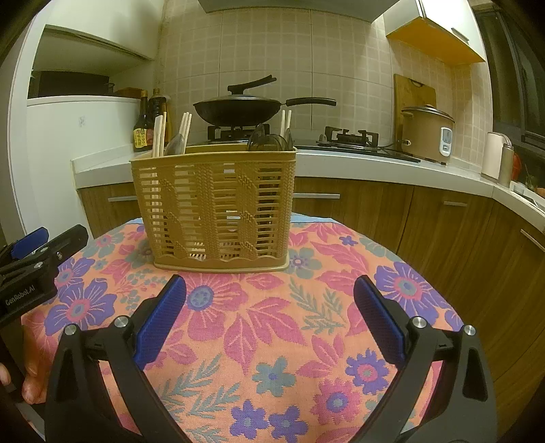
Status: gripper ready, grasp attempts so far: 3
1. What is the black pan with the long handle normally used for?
Cooking or frying food
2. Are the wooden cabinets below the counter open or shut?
The wooden cabinets below the counter are shut.
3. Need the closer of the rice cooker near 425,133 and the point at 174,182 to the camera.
the point at 174,182
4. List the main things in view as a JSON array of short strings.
["slatted basket", "utensils", "floral tablecloth", "black pan with lid", "gas burners", "pot with lid", "cutting board", "bottles", "cabinets", "countertop", "black gripper fingers"]
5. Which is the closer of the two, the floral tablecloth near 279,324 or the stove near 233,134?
the floral tablecloth
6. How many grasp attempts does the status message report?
The status message reports 3 grasp attempts so far.
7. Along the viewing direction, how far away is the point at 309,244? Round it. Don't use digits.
thirty-one centimetres
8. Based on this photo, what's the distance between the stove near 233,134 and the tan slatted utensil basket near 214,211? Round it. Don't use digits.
fifty-six centimetres
